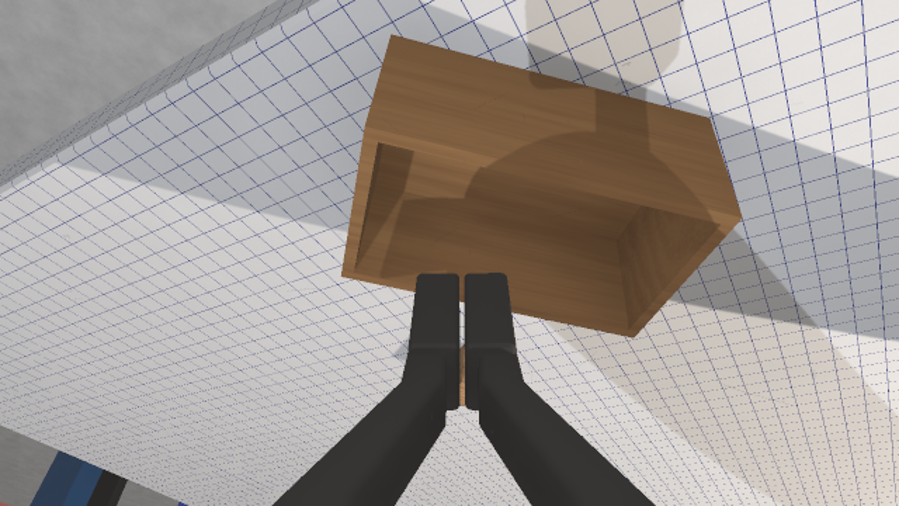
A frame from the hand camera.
Getting the TCP in line with the spot at pixel 722,353 takes 0.14 metres to the right and 0.13 metres down.
In the eye-in-hand camera, the up/down gap between the gripper's aim and the spot at pixel 374,353 is 0.15 metres down.
Centering the claw on the spot at pixel 371,75 means moving it 0.03 metres to the left and 0.02 metres up.
The z-distance from the camera to the tray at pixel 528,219 is 0.24 metres.
Moving straight along its axis, the tool tip reaches the level of the spot at pixel 722,353 after 0.16 metres.
The approach depth from the fingertips to the spot at pixel 374,353 is about 0.18 metres.
The left/right displacement of the spot at pixel 374,353 relative to the tool tip is 0.05 metres to the left.
Measured along the approach axis, the fingertips are short of the spot at pixel 371,75 by 0.11 metres.
